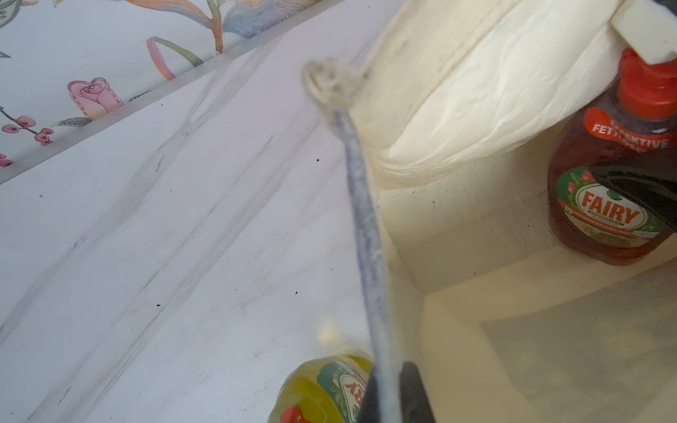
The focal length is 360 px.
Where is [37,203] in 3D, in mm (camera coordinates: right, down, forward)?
(-337, -12, 477)

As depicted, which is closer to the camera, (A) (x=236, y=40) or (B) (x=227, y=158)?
(B) (x=227, y=158)

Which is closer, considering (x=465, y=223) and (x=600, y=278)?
(x=600, y=278)

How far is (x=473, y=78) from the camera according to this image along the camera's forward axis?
0.11 m

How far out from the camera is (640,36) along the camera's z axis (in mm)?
121

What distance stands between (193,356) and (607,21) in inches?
15.82

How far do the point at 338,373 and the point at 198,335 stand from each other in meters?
0.18

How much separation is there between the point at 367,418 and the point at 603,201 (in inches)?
8.45

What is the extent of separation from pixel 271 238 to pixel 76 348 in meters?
0.21

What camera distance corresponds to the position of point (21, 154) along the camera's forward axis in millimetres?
523

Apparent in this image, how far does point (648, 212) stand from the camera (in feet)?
0.65

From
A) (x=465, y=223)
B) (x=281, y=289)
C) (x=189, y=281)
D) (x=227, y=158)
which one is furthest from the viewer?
(x=227, y=158)

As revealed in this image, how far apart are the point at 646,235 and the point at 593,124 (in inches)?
3.79

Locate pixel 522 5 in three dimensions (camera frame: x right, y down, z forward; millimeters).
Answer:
(56, -59, 99)

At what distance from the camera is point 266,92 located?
439 millimetres

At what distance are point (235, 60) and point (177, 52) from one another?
0.07 meters

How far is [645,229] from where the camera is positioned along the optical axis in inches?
8.26

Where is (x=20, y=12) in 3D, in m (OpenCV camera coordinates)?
(-0.299, -0.180, 0.387)

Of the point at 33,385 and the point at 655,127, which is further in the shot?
the point at 33,385

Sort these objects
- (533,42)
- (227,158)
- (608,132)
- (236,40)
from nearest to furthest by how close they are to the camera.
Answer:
(533,42)
(608,132)
(227,158)
(236,40)

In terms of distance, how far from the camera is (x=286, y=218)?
392 mm

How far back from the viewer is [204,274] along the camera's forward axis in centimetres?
39.9

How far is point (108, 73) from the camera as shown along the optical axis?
46.9 centimetres
